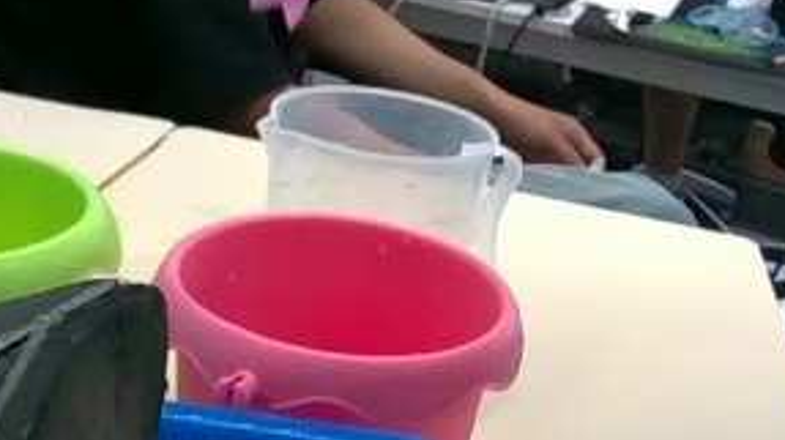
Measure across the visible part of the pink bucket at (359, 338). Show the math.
Real span ≈ 10.9 cm
Edges: (165, 260), (485, 389)
Span in pixels = √((485 − 165)² + (389 − 260)²) = 345 px
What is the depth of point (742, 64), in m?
1.181
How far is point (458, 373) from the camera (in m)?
0.330
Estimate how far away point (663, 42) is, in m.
1.193
